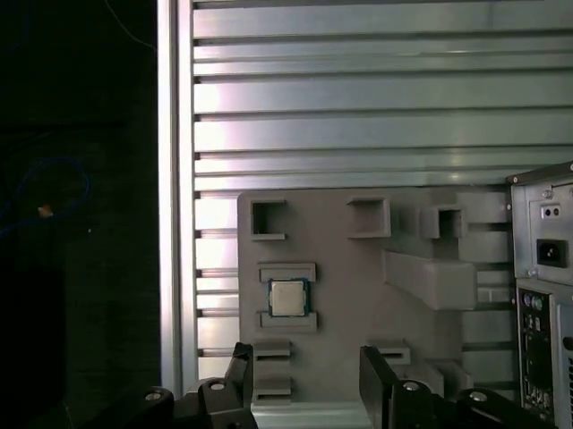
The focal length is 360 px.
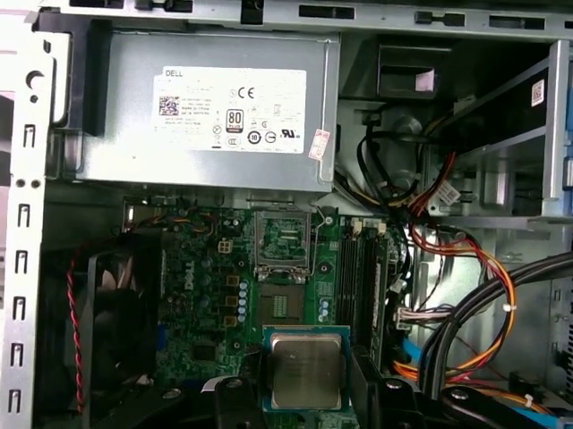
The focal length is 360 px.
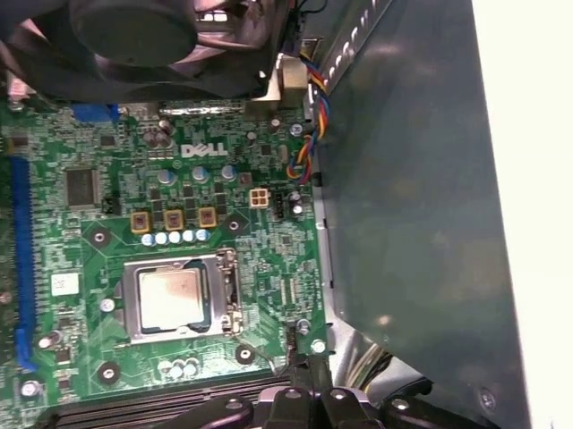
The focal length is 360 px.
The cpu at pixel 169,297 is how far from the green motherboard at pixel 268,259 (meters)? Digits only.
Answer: 0.059
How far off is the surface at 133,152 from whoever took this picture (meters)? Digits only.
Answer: 0.205
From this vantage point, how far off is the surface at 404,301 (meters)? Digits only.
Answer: 0.132
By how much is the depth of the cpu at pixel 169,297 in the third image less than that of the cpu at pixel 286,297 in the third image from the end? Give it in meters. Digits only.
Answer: 0.140
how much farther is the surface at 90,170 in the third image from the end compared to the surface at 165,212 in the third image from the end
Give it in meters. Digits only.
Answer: 0.874
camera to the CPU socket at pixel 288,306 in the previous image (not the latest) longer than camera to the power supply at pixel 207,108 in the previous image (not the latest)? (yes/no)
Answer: yes
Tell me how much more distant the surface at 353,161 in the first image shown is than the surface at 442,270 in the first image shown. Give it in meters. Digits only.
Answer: 0.151
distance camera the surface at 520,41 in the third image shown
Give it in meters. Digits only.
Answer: 0.083
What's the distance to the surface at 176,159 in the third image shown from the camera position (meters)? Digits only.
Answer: 0.209
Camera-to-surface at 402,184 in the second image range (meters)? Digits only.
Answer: 0.329
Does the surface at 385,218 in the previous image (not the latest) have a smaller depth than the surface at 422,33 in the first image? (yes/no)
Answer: yes
